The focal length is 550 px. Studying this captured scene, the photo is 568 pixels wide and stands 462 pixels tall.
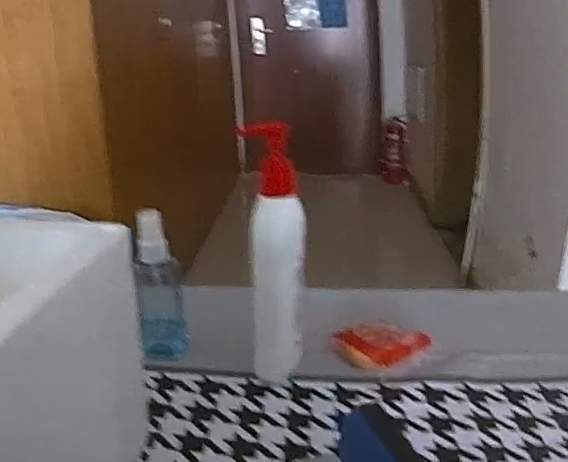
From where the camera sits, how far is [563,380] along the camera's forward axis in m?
0.420

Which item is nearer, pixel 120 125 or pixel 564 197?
pixel 564 197

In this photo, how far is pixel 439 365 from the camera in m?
0.448

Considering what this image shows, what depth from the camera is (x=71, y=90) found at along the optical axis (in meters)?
1.376

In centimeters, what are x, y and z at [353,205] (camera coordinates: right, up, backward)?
(42.5, 15.5, -330.2)

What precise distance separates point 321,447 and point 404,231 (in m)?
2.603

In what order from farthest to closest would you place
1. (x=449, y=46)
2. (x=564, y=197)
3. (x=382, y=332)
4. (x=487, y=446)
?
(x=449, y=46) → (x=564, y=197) → (x=382, y=332) → (x=487, y=446)

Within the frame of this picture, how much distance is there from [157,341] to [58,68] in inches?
45.79

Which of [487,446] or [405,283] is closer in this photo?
[487,446]

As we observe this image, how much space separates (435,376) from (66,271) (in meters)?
0.318

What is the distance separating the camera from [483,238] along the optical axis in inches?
82.07

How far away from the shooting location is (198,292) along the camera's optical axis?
22.66 inches

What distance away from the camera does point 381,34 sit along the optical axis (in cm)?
364.9

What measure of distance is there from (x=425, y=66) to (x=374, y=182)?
39.17 inches

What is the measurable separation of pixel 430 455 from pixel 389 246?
238.4 centimetres

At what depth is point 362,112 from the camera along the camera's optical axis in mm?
3844

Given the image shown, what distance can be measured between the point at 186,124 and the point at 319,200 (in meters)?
1.251

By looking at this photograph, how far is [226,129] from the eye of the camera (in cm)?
337.1

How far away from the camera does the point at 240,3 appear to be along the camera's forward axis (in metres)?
3.616

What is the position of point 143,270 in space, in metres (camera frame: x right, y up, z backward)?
(-0.115, -0.033, -0.435)

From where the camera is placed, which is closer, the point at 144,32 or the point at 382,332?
the point at 382,332

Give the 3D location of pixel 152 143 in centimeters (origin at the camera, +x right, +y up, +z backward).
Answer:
(-45.7, 31.4, -187.2)

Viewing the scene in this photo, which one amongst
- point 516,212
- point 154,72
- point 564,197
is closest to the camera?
point 564,197
